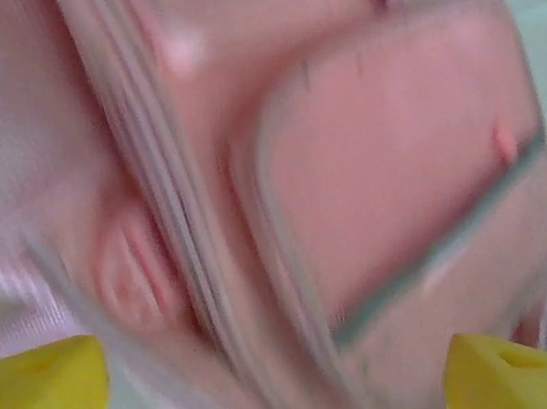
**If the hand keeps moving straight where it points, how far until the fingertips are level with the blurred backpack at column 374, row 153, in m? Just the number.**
0.12

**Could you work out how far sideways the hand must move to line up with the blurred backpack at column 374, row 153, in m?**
right: 0.04

